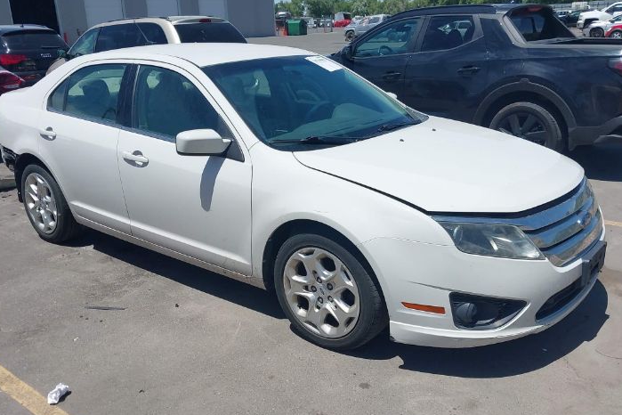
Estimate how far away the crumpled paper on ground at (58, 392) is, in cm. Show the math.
Edge pixels: (47, 404), (67, 385)
Real span ≈ 14.5 cm
Span in the image = √((67 - 47)² + (404 - 385)²) = 28 px
Focal length ≈ 620 px
Depth = focal length × real span / span in the image = 620 × 14.5 / 28 = 321.1 cm
